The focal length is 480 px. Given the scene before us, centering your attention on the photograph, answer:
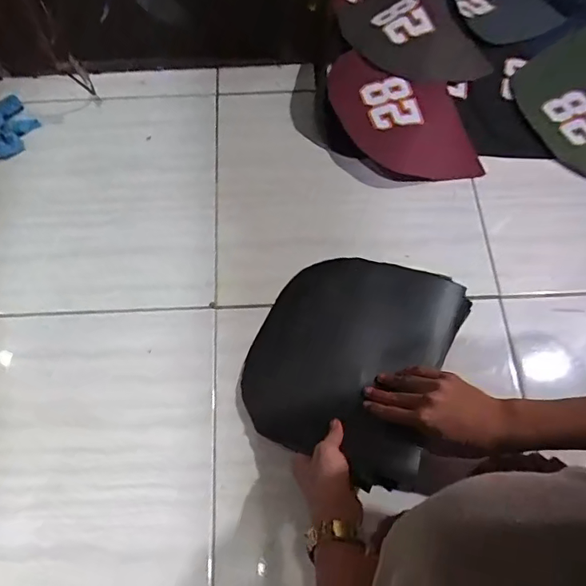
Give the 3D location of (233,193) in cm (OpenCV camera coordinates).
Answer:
(-9.0, -14.9, 73.1)

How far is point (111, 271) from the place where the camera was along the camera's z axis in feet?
2.236

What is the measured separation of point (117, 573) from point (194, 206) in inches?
19.78

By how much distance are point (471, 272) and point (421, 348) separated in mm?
153

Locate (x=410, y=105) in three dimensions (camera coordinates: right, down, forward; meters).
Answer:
(0.183, -0.292, 0.784)

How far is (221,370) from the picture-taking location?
2.067 ft

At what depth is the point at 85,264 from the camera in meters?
0.688

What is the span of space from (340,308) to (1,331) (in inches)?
18.38

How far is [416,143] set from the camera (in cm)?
78.2

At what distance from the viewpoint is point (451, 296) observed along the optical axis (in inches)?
25.59

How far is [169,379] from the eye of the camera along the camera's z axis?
0.618 meters

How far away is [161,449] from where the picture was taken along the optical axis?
58.4 cm

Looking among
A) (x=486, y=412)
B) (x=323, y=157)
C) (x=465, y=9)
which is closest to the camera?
(x=486, y=412)

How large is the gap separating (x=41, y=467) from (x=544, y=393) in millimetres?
654

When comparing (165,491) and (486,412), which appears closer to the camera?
(486,412)

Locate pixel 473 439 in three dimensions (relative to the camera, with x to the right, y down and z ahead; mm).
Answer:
(188, 153, 500)

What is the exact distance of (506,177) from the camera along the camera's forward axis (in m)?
0.766

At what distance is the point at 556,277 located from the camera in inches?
27.91

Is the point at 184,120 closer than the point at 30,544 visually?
No

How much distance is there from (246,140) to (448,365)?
466 millimetres

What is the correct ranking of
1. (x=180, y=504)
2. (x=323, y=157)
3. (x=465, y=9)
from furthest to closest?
(x=465, y=9), (x=323, y=157), (x=180, y=504)

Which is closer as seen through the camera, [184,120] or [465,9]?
[184,120]

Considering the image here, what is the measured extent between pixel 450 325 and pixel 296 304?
8.06 inches
